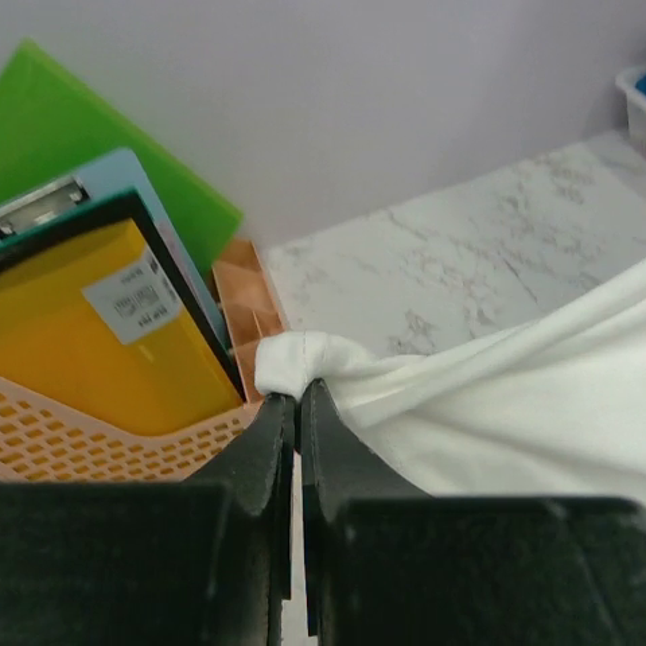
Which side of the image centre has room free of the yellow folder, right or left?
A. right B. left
A. right
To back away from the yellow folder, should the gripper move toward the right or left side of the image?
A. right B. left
A. right
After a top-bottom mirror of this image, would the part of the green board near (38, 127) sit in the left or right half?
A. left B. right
A. left
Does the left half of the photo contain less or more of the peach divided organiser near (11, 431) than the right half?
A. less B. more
B. more
